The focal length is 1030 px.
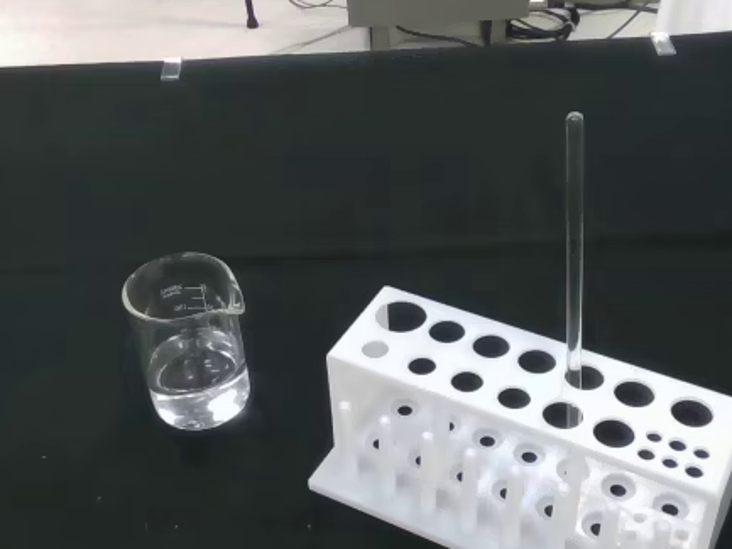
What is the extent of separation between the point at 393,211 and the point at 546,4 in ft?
6.864

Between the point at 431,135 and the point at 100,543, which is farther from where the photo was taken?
the point at 431,135

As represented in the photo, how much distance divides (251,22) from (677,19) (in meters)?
1.316

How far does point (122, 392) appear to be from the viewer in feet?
2.304

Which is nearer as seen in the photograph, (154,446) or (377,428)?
(377,428)

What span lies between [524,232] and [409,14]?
1.822 meters

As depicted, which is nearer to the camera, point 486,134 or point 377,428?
point 377,428

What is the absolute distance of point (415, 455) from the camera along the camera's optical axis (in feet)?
1.973

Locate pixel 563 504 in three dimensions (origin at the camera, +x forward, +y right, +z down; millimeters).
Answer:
(555, 107, 125)

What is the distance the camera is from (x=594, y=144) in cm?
92.4

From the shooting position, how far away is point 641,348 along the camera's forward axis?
71.6 cm

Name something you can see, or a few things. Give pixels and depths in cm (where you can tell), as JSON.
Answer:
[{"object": "thin glass rod", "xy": [573, 249]}, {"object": "white test tube rack", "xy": [535, 451], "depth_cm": 54.8}, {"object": "small clear glass beaker", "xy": [190, 342]}]

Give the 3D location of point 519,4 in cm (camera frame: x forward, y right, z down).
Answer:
(254.4, 37.8, -66.5)

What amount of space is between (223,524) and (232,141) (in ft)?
1.428

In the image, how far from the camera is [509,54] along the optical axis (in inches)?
41.71

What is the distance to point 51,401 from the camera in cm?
69.9

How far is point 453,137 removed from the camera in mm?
941

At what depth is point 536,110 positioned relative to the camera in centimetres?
97.2
